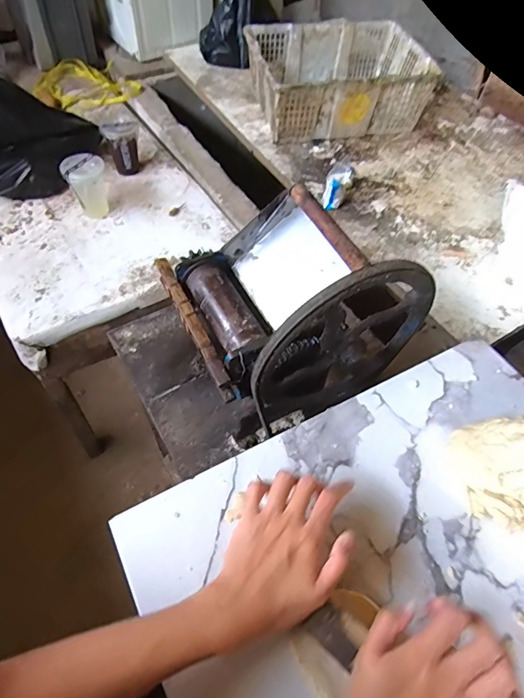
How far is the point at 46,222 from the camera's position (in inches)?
39.51

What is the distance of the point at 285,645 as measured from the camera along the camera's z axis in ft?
1.16

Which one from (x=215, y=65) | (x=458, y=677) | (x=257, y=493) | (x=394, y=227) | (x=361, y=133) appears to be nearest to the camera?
(x=458, y=677)

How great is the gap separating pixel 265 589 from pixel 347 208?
2.985 feet

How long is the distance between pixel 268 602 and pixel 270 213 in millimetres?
465

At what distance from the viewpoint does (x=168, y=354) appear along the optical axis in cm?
79.6

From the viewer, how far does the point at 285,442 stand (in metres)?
0.47

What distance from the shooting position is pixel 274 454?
0.46 m

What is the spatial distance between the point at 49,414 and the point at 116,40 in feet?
4.20

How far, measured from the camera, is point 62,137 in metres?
1.07

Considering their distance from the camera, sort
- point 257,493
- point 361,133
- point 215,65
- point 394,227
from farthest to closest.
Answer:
point 215,65, point 361,133, point 394,227, point 257,493

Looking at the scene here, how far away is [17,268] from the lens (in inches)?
36.39

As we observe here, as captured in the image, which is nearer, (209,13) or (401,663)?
(401,663)

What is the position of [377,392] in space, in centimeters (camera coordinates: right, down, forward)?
(13.8, 5.2, 51.0)

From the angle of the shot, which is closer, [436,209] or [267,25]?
[436,209]

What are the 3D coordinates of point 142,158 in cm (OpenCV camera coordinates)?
(-32.8, -52.2, 117.4)

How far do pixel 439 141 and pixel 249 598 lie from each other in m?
1.31

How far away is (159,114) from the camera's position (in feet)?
4.20

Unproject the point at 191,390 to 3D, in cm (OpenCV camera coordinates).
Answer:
(-12.6, 7.4, 76.2)

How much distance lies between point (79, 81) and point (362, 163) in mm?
969

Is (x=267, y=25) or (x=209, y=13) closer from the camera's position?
(x=267, y=25)

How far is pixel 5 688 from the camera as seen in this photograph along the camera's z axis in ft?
0.85

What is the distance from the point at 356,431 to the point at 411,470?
70 millimetres
